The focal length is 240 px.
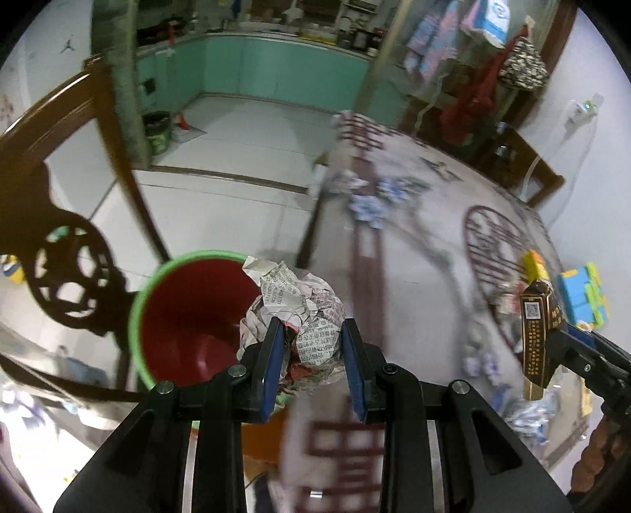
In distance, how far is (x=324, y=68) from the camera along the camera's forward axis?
5.524ft

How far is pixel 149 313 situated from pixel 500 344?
0.498 meters

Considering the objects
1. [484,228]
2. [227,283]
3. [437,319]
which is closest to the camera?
[437,319]

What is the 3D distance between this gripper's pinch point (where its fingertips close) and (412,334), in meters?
0.163

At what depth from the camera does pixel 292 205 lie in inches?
50.12

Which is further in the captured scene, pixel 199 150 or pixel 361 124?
pixel 199 150

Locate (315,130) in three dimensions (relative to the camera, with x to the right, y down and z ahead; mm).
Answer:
(36, -1075, 1816)

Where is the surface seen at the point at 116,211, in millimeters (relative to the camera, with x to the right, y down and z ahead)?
(-1074, -265, 997)

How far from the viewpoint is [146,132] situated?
1.092 m

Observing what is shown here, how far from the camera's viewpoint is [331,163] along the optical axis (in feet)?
1.355

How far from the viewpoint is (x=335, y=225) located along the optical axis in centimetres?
30.9

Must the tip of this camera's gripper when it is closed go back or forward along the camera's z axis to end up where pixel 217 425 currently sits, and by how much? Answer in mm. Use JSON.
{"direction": "back", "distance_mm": 79}

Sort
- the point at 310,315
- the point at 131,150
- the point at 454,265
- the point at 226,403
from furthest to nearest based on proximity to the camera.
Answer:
the point at 131,150 → the point at 454,265 → the point at 310,315 → the point at 226,403

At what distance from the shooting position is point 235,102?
186.5 cm

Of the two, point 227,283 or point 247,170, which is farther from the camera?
point 247,170

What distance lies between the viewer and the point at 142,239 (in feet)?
3.179

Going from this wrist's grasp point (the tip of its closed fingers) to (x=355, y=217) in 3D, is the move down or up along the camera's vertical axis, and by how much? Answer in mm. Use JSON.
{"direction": "up", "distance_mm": 91}

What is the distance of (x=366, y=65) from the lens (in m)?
1.610

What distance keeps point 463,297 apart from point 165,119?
173.0 centimetres

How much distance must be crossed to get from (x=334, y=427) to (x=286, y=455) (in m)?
0.052

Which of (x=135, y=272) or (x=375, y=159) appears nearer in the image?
(x=375, y=159)

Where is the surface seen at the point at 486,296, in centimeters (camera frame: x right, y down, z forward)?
(27.4, 5.7, 30.3)

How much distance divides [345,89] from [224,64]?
1181 mm

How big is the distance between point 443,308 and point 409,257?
81 millimetres

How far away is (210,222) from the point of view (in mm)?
1097

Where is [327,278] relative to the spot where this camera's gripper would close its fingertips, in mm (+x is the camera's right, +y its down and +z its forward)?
(18, -14, 136)

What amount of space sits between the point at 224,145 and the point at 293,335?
1.667 metres
